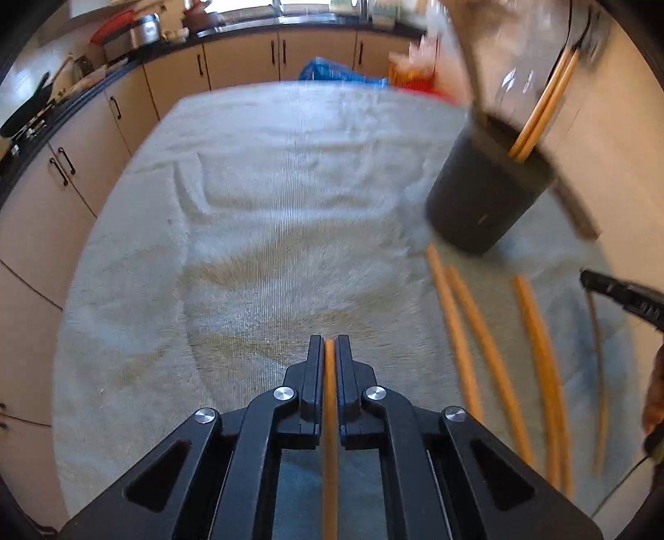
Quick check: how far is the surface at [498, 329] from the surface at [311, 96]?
About 15.2 inches.
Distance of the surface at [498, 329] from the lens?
About 6.4 inches.
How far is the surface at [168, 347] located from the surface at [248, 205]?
About 5.0 inches.
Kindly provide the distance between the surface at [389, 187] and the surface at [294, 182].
About 3.5 inches.
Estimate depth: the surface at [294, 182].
About 8.6 inches.
